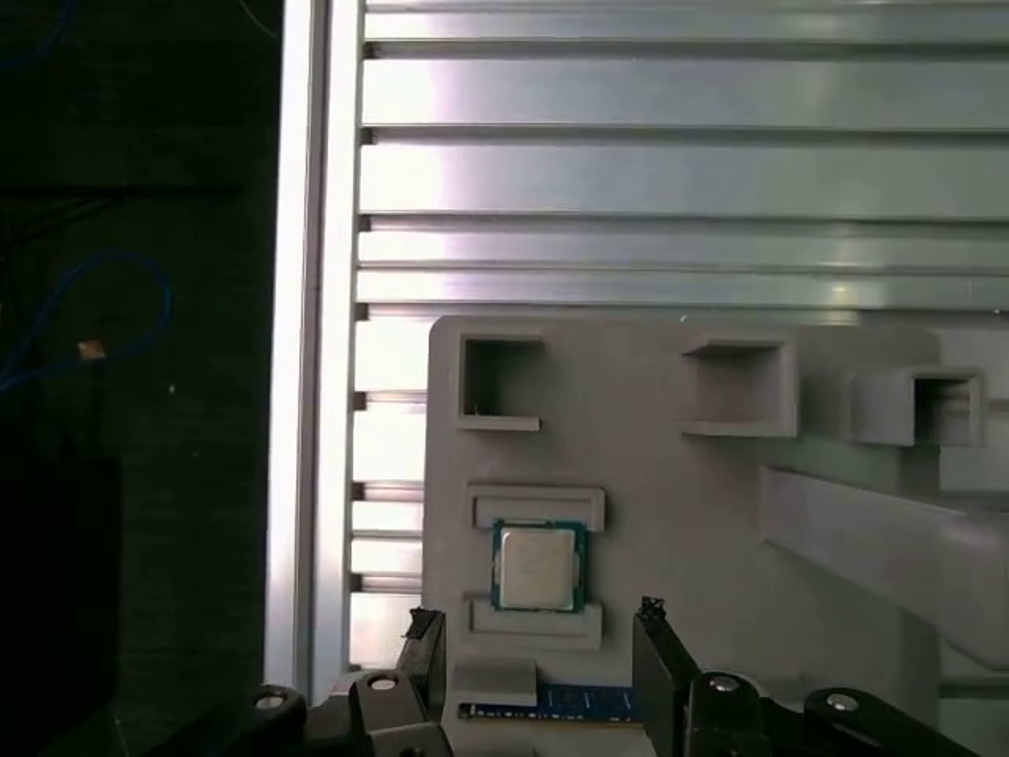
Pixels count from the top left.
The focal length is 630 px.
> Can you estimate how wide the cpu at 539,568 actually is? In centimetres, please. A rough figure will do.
4 cm
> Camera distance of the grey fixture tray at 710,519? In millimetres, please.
264 mm
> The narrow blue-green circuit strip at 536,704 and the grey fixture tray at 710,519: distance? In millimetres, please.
103 mm
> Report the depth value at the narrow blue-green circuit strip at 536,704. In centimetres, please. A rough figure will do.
25 cm
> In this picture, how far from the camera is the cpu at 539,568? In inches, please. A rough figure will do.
10 in
